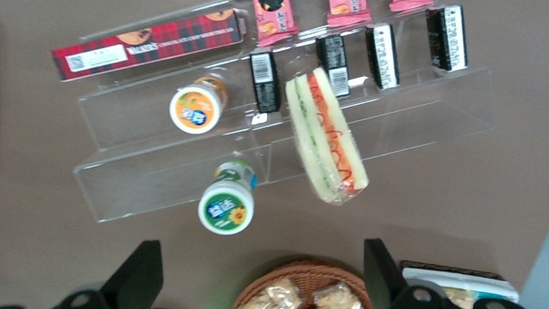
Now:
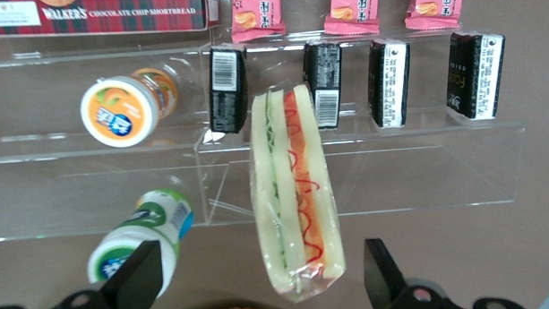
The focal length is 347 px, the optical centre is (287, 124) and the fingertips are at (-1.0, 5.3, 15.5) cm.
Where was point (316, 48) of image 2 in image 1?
[324, 40]
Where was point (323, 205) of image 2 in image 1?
[347, 144]
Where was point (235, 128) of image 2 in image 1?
[276, 108]
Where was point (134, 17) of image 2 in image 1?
[190, 42]
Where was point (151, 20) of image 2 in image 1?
[202, 41]
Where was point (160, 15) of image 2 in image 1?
[208, 37]
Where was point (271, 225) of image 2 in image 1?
[314, 162]
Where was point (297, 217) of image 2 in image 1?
[331, 155]
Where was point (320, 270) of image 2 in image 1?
[351, 184]
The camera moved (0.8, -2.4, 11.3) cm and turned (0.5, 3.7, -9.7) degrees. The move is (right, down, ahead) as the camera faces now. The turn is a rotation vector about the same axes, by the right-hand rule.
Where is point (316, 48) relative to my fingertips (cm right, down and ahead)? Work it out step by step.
In image 1: (324, 40)
Lens distortion: small
With the camera's turn undone = (324, 40) rotated by (-0.5, -3.7, 9.7) degrees = (315, 49)
Parallax in x = 315 − 316 = -1 px, too small to triangulate
Depth by eye ≈ 28.5 cm
Right of the camera = (x − centre x) × depth / focal length = (316 − 287) × 28.5 / 347 = 2.4 cm
Down from the camera = (y − centre y) × depth / focal length = (48 − 124) × 28.5 / 347 = -6.2 cm
From the fingertips = (right, down, depth) − fingertips = (2.4, -6.2, 28.5) − (-1.0, 5.3, 15.5) = (3.4, -11.5, 13.0) cm
Between the fingers? no
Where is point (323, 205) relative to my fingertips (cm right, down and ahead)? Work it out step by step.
In image 1: (347, 144)
Lens distortion: small
With the camera's turn undone = (347, 144) rotated by (-0.5, -3.7, 9.7) degrees = (320, 155)
Parallax in y = 155 − 205 = -50 px
Pixels from centre = 155 − 124 = 31 px
Depth = (focal length × move down − pixels from centre × move ahead) / parallax = (347 × (-2.4) − 31 × 11.3) / (-50) = (-832.8 − 350.3) / (-50) = -1183.1 / (-50) = 23.7 cm
Right of the camera = (x − centre x) × depth / focal length = (323 − 287) × 23.7 / 347 = 2.5 cm
Down from the camera = (y − centre y) × depth / focal length = (205 − 124) × 23.7 / 347 = 5.5 cm
From the fingertips = (right, down, depth) − fingertips = (2.5, 5.5, 23.7) − (-1.0, 5.3, 15.5) = (3.5, 0.2, 8.2) cm
Between the fingers? no
